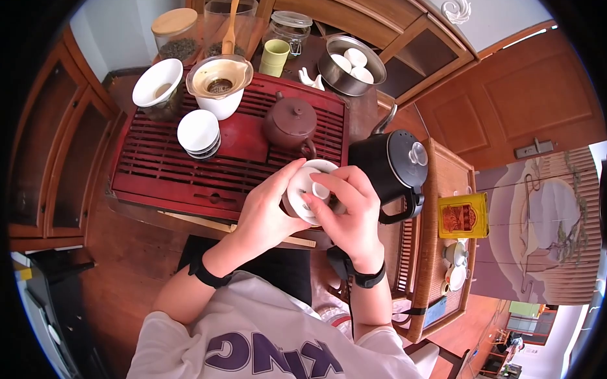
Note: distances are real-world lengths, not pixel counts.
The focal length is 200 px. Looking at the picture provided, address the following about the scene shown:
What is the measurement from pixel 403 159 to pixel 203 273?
1.147 ft

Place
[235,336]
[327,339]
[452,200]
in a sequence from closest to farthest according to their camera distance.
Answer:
[235,336], [327,339], [452,200]

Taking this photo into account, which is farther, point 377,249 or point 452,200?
point 452,200

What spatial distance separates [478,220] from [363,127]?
43.1 centimetres

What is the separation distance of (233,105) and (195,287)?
0.897 feet

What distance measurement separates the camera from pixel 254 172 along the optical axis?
0.31 metres

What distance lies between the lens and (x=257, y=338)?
201 millimetres

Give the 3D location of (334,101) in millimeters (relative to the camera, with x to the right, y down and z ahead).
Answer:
(61, -181, 376)

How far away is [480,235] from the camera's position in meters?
0.40

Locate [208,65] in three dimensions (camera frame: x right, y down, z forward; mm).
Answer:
(-132, -175, 216)

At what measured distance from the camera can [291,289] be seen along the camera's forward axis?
43.2 centimetres

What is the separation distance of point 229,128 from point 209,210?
0.14 m

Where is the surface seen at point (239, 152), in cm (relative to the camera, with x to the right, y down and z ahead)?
(-10.2, -6.0, 30.5)

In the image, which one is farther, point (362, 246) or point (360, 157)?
point (360, 157)

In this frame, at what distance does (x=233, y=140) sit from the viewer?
30.5 centimetres

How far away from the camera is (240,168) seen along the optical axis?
0.990 ft

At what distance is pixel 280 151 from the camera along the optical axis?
1.066ft

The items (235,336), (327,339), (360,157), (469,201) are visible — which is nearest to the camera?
(235,336)

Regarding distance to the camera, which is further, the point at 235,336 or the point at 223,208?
the point at 223,208

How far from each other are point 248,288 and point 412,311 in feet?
1.72

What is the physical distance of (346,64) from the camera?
1.299 feet

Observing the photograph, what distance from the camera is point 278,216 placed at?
250 mm

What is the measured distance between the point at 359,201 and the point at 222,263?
7.75 inches
